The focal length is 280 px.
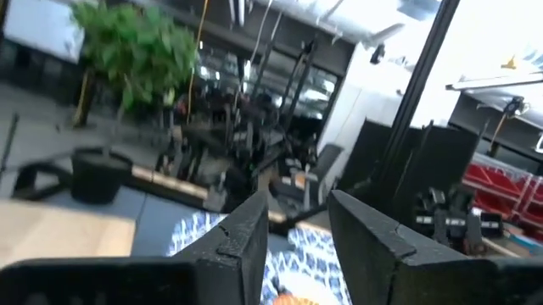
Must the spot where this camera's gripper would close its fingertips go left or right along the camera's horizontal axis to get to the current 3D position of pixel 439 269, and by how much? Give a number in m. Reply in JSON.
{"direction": "right", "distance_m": 0.018}

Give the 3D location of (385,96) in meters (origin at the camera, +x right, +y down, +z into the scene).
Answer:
(1.868, -0.993, 4.577)

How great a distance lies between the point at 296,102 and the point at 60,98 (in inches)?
143.36

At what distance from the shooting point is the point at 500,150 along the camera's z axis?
14.380ft

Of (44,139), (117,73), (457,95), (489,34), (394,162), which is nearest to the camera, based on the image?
(117,73)

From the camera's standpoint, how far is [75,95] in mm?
4048

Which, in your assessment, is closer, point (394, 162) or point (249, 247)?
point (249, 247)

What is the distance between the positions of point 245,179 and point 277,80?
405.9cm

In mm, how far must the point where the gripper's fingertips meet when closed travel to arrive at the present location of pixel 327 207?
806

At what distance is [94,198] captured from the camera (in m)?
0.591

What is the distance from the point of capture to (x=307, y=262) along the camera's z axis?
644 mm

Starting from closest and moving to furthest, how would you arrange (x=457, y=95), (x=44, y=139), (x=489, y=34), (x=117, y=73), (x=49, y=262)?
(x=49, y=262) < (x=117, y=73) < (x=44, y=139) < (x=489, y=34) < (x=457, y=95)

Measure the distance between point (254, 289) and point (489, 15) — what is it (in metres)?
4.795

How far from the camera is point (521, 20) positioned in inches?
134.82

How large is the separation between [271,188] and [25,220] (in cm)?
349.5

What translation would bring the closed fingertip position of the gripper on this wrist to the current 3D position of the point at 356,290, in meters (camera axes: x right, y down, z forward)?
(0.014, 0.021, -0.029)

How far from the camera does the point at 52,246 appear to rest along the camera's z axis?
0.352 m

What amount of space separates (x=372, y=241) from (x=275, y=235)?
79.7cm

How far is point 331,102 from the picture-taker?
464.5 cm

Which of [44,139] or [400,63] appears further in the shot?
[400,63]

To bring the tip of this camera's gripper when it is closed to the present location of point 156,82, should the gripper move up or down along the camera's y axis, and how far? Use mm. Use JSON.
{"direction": "up", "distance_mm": 174}

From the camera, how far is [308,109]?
4.636 meters

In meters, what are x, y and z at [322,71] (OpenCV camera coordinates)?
(0.824, -1.413, 4.618)

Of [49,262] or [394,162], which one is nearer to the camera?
[49,262]

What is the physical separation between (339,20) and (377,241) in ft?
16.481

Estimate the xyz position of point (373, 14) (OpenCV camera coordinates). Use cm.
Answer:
(151.5, -213.6, 413.6)

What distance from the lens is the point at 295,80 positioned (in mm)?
4632
